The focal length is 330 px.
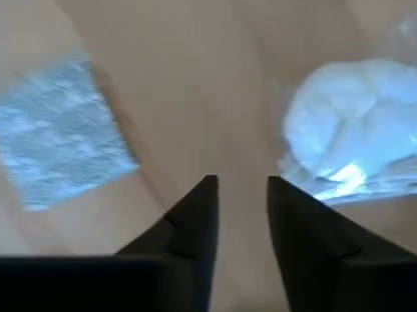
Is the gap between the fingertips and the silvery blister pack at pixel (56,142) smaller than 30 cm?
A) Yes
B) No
A
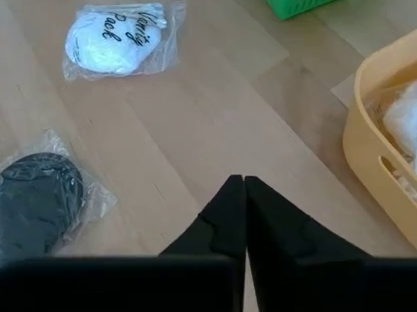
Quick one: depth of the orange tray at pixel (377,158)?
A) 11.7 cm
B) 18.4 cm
B
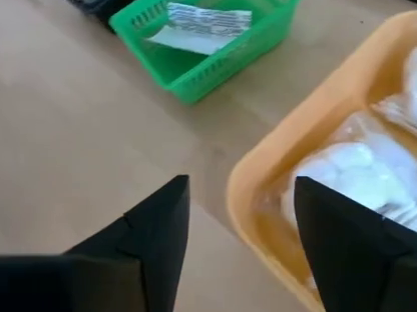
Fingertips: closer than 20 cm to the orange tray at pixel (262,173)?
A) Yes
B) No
A
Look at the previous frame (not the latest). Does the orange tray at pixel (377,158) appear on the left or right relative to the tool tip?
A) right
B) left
A
